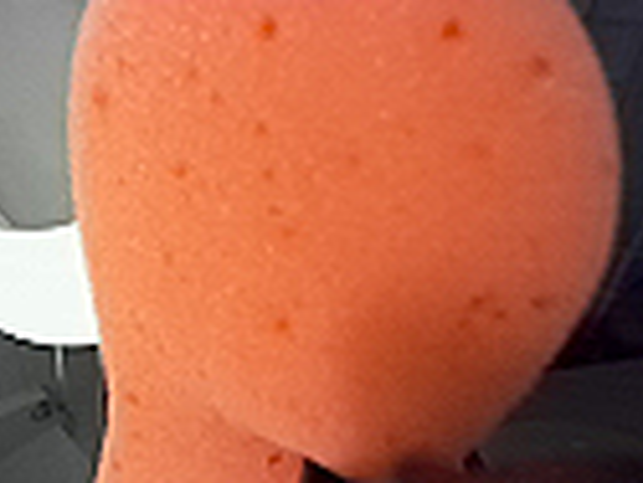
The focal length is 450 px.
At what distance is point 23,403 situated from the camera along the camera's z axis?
922 mm

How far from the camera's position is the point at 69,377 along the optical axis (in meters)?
1.03

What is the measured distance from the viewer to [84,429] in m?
1.12

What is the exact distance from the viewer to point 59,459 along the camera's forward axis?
3.092 feet

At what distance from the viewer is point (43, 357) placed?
3.171 feet
